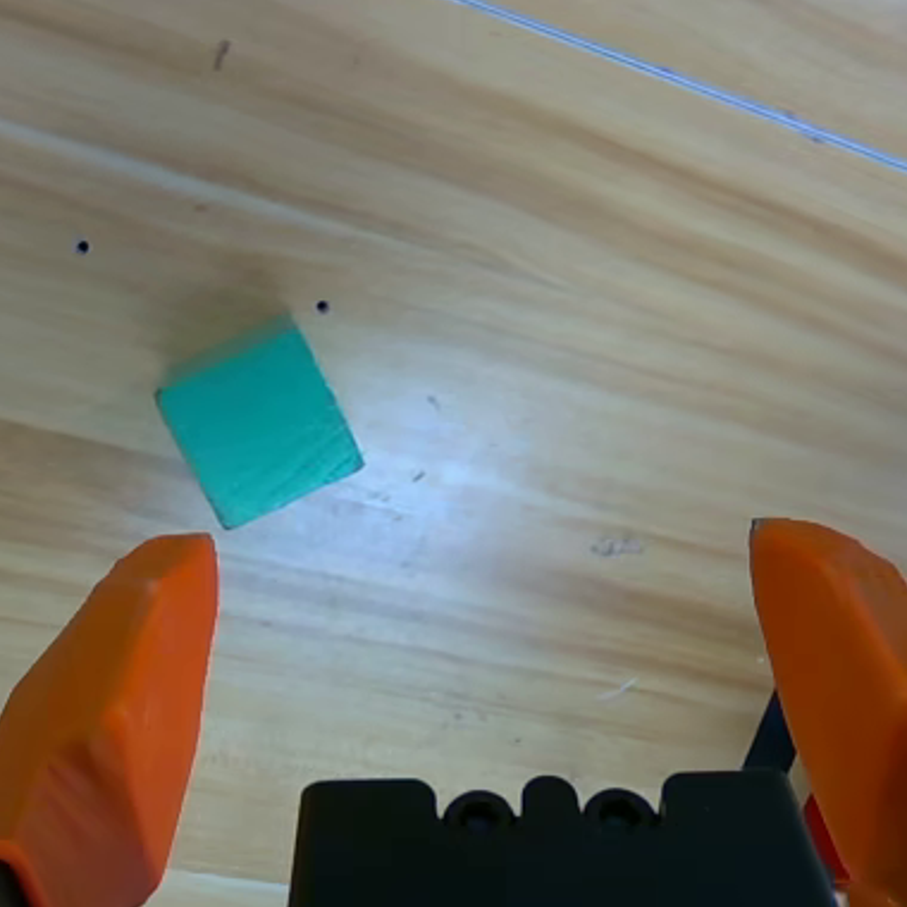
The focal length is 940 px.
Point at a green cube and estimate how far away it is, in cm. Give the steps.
Pixel: (258, 423)
Endpoints: (185, 459), (330, 386)
Span in pixels = √((330 - 185)² + (459 - 386)²) = 162 px
Actual span ≈ 4.1 cm
Depth = focal length × actual span / span in pixels = 940 × 4.1 / 162 = 23.8 cm
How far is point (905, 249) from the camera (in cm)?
29.6
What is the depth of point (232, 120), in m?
0.252
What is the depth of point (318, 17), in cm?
24.8
